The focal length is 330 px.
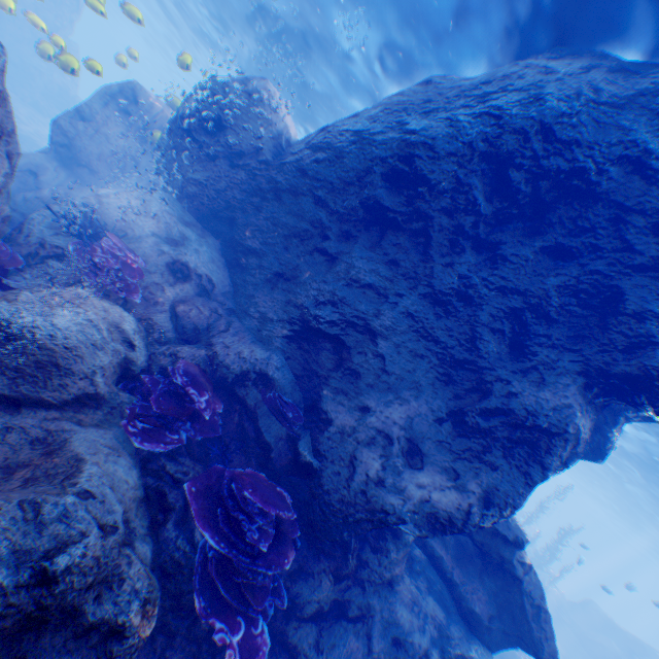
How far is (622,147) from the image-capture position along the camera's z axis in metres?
5.43

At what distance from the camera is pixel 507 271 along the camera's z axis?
636 cm

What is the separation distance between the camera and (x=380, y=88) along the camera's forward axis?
40.5 feet

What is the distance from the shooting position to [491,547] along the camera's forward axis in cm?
655

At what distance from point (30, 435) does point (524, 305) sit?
778cm

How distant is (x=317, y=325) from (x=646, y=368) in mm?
5358

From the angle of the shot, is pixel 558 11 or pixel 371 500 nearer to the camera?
pixel 371 500

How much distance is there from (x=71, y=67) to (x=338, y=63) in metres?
9.23

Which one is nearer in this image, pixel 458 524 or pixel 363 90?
pixel 458 524

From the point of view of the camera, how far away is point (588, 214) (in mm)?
5879

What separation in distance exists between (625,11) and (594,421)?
746cm

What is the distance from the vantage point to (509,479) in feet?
18.0

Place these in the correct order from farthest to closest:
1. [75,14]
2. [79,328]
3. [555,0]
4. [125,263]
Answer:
[75,14] → [555,0] → [125,263] → [79,328]

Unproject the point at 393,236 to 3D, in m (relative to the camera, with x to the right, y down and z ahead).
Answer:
(1.32, -1.91, 6.75)

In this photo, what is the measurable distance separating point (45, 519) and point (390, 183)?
692 centimetres

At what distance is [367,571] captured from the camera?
600 cm

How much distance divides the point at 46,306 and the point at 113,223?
11.8 ft

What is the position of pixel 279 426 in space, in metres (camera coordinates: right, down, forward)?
(-0.93, 1.81, 6.12)

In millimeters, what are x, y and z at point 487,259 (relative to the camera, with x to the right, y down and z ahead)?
(3120, -1372, 6504)

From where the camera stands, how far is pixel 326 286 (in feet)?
22.4

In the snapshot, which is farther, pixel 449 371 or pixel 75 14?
pixel 75 14

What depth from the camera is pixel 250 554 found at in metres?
4.33

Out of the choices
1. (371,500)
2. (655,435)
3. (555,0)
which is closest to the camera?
(371,500)
